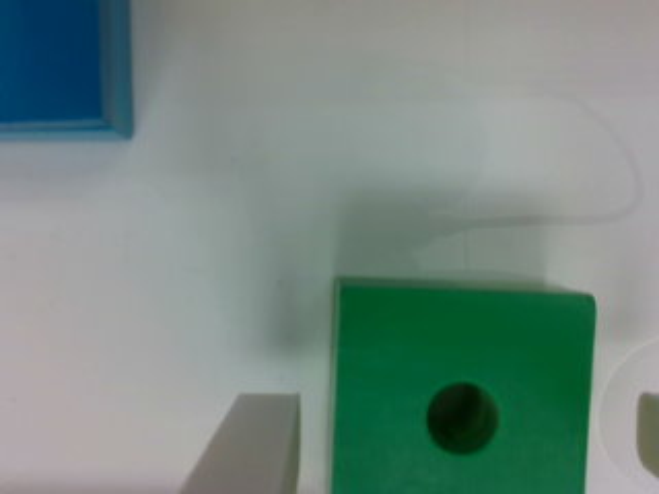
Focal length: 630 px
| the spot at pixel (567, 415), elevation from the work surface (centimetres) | 3 |
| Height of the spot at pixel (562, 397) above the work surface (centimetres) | 3 |
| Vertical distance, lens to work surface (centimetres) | 17 |
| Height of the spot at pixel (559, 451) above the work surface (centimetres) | 3 |
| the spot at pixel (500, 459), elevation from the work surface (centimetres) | 3 |
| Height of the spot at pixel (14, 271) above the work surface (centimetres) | 0 |
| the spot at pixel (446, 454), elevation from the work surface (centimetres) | 3 |
